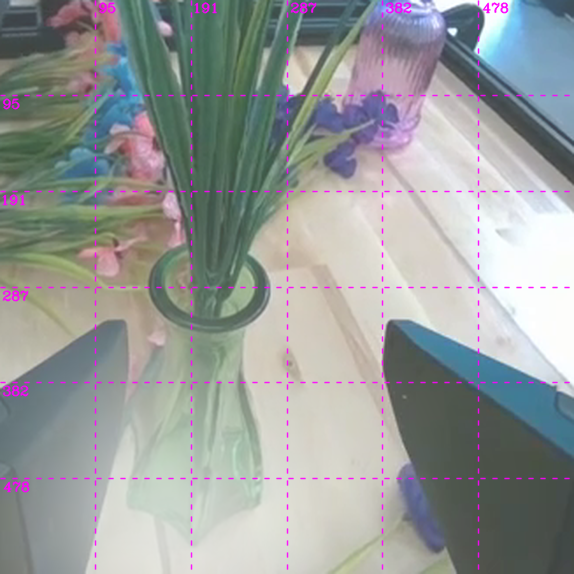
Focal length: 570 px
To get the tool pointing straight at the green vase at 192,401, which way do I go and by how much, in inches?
Left: 0.8 inches / down: 2.4 inches
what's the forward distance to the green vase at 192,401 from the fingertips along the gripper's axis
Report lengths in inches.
2.7 inches
